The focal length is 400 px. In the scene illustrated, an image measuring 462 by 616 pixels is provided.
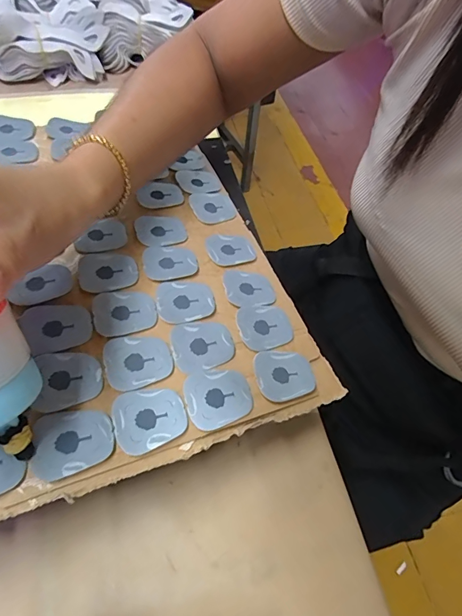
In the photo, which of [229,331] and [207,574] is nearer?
[207,574]

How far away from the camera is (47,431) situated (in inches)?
7.96

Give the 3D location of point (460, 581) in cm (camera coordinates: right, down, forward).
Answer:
(51.7, 61.6, 89.0)

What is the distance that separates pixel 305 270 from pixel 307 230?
1.075 m

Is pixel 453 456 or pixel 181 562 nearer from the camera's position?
pixel 181 562

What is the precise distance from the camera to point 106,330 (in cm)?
24.4

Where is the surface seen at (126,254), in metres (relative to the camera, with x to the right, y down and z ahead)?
(-0.075, -0.039, 0.286)

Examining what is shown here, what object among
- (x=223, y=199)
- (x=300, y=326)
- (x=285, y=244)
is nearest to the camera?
(x=300, y=326)

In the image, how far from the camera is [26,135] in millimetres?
351

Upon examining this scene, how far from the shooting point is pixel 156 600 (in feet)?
0.682

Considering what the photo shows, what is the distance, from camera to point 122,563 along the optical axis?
8.54 inches

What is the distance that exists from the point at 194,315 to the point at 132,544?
0.138m

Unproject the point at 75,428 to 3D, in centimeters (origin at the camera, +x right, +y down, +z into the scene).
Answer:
(-8.1, 6.3, 20.6)

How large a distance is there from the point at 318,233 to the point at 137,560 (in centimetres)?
144.2

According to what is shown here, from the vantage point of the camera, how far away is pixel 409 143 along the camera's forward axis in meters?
0.223

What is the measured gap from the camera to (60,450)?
19.8cm

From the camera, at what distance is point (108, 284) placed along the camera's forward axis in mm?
264

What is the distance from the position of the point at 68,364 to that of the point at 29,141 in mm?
233

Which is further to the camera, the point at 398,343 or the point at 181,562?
the point at 398,343

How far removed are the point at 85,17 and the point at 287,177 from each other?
1208 mm

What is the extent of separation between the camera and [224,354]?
25.1cm

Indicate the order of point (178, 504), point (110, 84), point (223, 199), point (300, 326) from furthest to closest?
point (110, 84) > point (223, 199) > point (300, 326) > point (178, 504)

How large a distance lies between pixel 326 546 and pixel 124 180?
25.3 cm
